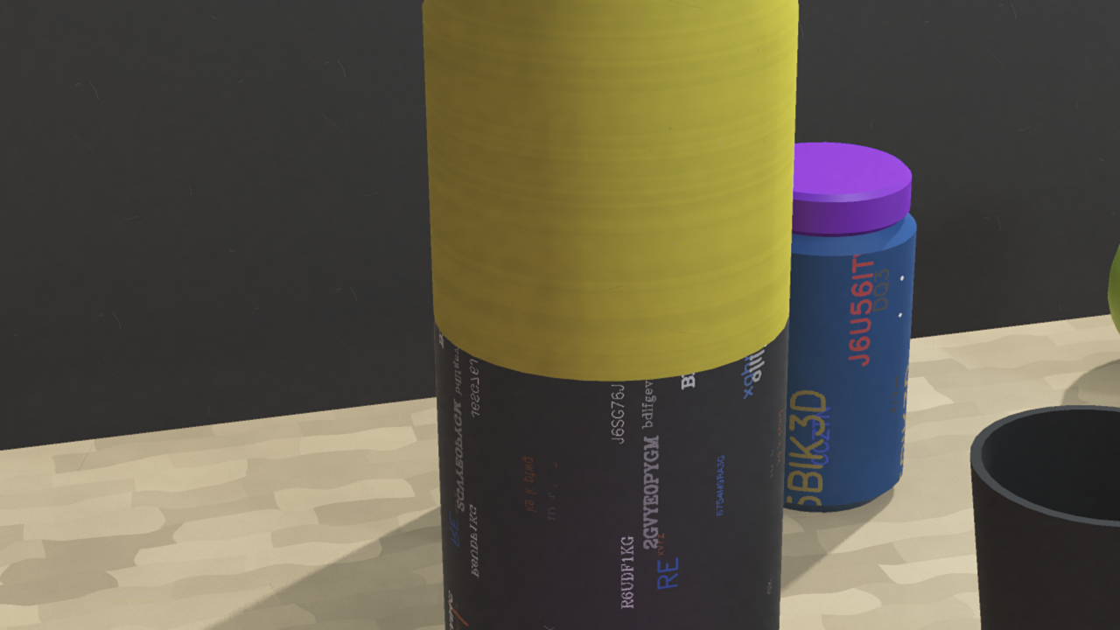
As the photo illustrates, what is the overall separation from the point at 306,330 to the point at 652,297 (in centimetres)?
47.7

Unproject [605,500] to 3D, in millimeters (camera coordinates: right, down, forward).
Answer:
(11, 44, 516)

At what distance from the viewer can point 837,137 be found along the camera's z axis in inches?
38.87

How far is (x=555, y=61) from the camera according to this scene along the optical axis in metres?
0.476

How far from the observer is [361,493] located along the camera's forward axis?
2.584 feet

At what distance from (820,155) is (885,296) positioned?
0.186 ft

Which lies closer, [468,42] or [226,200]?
[468,42]

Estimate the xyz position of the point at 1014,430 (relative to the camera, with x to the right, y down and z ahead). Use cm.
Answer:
(12.9, 3.3, 62.5)

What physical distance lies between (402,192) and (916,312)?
258 millimetres

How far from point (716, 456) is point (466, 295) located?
0.070 m

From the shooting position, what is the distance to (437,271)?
1.727 ft

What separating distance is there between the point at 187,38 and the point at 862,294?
31.7cm

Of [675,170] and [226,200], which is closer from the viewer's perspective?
[675,170]

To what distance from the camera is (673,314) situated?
0.500 m

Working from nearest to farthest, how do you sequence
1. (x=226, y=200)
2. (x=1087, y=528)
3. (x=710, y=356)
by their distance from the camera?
1. (x=710, y=356)
2. (x=1087, y=528)
3. (x=226, y=200)

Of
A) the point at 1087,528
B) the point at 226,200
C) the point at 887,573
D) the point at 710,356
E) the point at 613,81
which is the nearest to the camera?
the point at 613,81

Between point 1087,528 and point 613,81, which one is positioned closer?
point 613,81

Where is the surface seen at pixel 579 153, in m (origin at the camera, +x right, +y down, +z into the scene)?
(0.004, -0.036, 0.483)

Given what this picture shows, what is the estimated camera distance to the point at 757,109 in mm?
494

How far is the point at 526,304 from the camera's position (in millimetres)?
502

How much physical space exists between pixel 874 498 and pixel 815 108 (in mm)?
260

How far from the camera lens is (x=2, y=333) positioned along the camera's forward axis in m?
0.920

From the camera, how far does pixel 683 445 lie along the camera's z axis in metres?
0.514
